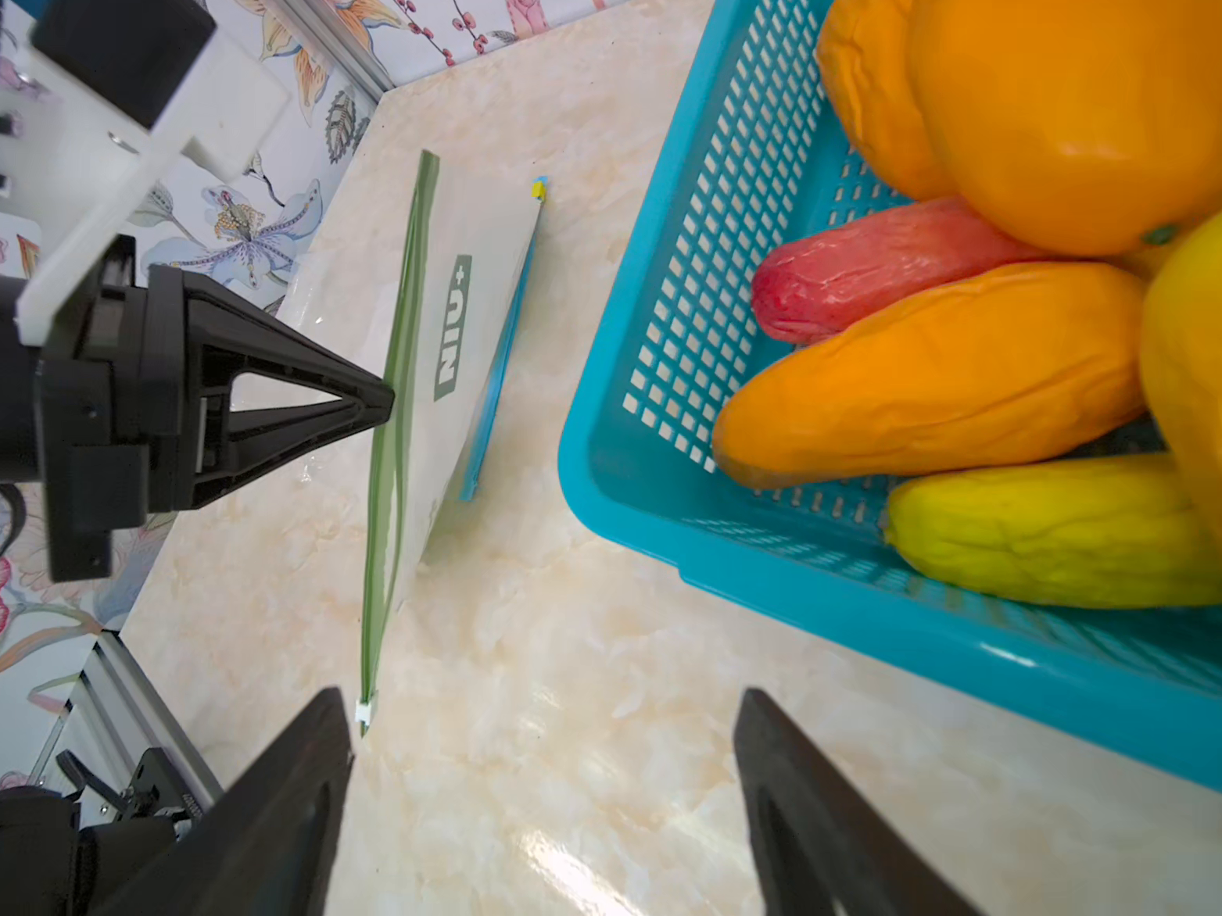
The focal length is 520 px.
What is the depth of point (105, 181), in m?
0.128
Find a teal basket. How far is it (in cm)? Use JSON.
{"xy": [1106, 692], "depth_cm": 11.3}
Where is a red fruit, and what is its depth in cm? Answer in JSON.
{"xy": [829, 279], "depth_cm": 23.2}
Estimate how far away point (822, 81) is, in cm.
28.6
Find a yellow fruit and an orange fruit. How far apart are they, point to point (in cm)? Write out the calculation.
Yellow fruit: pixel (1069, 533), depth ≈ 16.6 cm
Orange fruit: pixel (1095, 90), depth ≈ 15.0 cm
Gap across the image ≈ 12.2 cm
Depth gap = 16.6 - 15.0 = 1.6 cm
Straight-line distance = sqrt(gap across the image^2 + depth gap^2) = sqrt(12.2^2 + 1.6^2) = 12.3 cm
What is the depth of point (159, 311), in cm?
15.1
